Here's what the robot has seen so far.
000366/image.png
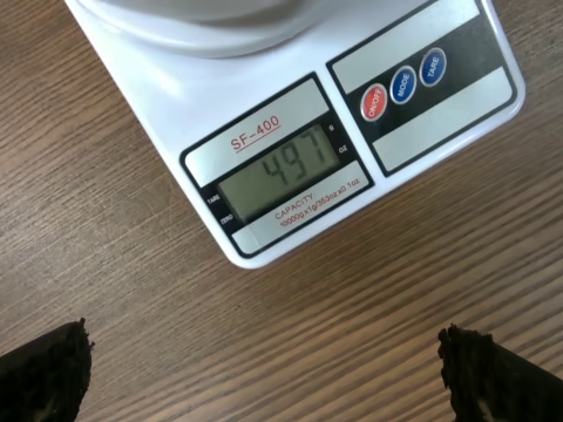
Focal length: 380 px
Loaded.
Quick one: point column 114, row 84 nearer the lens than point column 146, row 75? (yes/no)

no

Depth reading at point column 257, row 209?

Estimated at 6.6 inches.

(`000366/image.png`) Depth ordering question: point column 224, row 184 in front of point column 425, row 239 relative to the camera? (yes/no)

yes

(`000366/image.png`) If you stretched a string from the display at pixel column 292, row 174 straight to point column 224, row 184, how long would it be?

My estimate is 1.2 inches.

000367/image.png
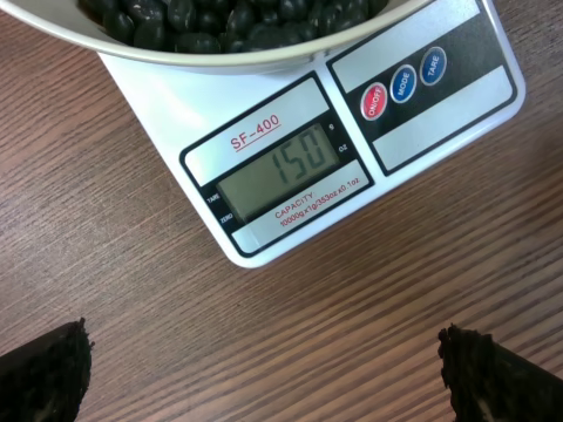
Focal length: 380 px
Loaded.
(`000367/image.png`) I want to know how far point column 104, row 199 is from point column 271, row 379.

Roughly 4.9 inches.

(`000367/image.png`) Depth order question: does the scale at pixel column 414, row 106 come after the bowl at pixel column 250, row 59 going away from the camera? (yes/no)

yes

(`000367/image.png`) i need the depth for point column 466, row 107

I'd say 6.5 inches.

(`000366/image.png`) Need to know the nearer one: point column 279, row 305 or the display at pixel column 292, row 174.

The nearer one is the display at pixel column 292, row 174.

